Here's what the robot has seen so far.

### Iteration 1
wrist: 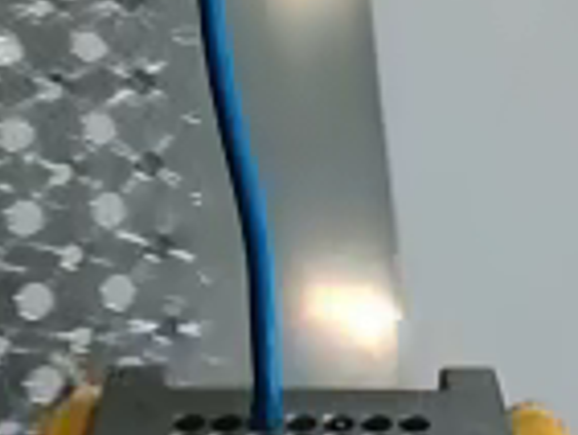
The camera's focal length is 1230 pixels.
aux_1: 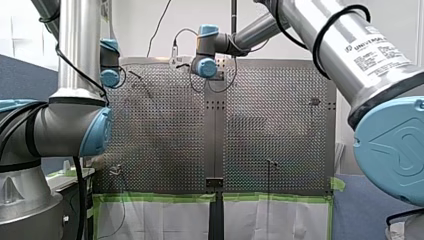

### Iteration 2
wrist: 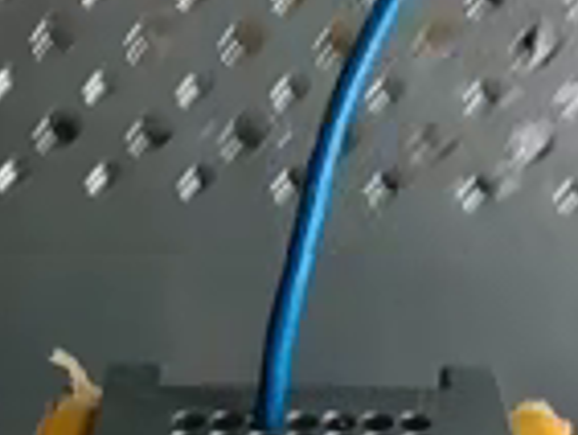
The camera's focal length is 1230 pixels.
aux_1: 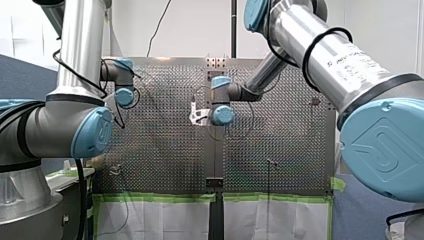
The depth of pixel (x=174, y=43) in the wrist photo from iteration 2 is 25.7 centimetres.
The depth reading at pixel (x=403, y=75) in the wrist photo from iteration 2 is 25.5 centimetres.
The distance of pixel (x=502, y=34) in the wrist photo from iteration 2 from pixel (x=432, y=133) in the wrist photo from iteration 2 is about 2.4 centimetres.
